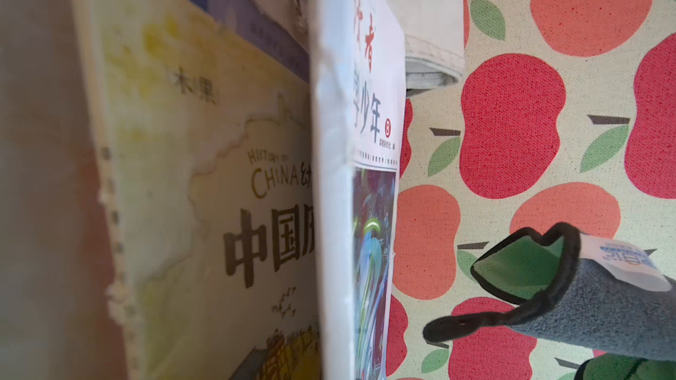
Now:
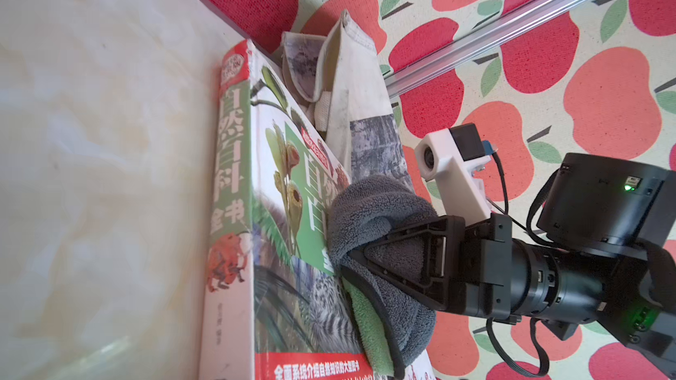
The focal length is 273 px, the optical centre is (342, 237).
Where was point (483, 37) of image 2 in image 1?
out of view
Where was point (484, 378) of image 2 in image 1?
[450, 312]
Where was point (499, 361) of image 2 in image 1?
[476, 295]
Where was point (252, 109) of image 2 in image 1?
out of view
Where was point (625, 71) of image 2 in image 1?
out of view
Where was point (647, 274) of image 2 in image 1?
out of view
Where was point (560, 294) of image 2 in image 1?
out of view
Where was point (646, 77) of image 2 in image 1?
out of view
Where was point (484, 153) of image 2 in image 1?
moved
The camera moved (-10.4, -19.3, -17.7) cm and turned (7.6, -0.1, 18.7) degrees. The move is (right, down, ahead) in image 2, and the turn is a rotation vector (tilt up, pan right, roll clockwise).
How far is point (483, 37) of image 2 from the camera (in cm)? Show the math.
In image 1: out of view, so can't triangulate
Depth ≈ 51.7 cm
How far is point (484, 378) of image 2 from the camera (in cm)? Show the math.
In image 1: (450, 312)
Lens distortion: small, but non-square pixels can throw off triangulation
Depth ≈ 63.6 cm
